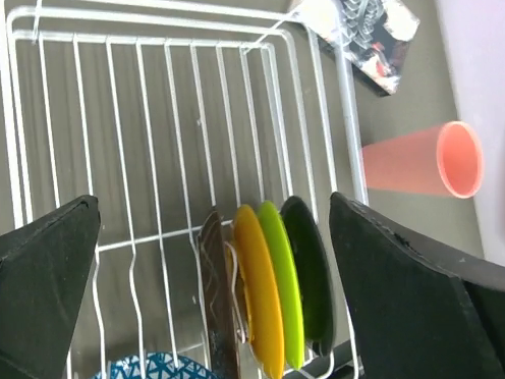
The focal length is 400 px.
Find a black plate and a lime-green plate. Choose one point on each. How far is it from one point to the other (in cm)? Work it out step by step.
Black plate: at (312, 264), depth ≈ 33.3 cm
Lime-green plate: at (269, 215), depth ≈ 34.7 cm
Offset across the image ≈ 5.2 cm
Depth offset = 34.7 - 33.3 = 1.4 cm
Distance = √(offset across the image² + depth offset²) = √(5.2² + 1.4²) = 5.4 cm
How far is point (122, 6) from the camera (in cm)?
40.4
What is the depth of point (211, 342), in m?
0.29
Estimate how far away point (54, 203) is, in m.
0.35
